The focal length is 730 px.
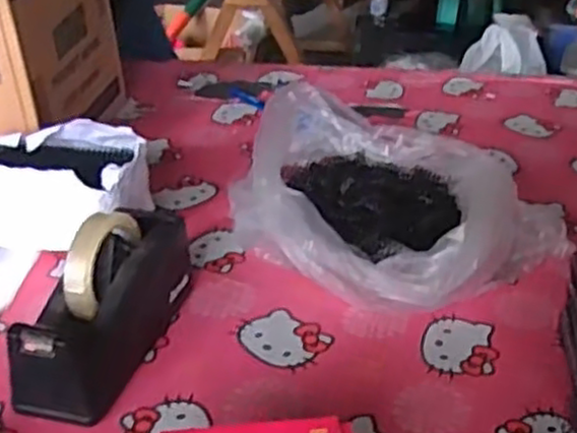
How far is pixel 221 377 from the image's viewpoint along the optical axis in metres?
0.693

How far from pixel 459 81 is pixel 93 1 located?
623 mm

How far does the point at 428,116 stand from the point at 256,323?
1.865 ft

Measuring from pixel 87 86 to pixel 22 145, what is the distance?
0.723ft

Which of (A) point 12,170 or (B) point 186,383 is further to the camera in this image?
(A) point 12,170

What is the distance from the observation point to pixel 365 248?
77.2 cm

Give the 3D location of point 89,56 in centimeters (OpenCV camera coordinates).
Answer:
(-27.9, -22.9, 109.1)

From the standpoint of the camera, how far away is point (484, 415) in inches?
24.68

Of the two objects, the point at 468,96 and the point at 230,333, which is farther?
the point at 468,96

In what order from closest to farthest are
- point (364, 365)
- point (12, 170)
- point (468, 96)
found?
point (364, 365) → point (12, 170) → point (468, 96)

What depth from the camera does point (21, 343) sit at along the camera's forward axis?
62.1cm

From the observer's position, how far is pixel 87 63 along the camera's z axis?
108.4cm

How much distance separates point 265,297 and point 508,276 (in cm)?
26.6

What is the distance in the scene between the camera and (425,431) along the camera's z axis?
2.026 feet

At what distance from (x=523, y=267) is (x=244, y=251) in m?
0.321

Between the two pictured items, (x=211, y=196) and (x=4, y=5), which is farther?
(x=211, y=196)

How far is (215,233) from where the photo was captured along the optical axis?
90.3cm

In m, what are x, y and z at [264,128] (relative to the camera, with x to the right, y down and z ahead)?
(-0.027, -0.106, 0.896)

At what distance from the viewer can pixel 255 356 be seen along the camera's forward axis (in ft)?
2.345

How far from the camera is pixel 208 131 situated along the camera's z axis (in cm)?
114.3

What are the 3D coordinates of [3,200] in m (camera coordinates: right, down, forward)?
(-0.308, -0.018, 0.853)

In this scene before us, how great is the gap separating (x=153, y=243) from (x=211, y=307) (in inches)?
3.92

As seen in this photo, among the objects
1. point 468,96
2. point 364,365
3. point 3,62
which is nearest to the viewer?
point 364,365
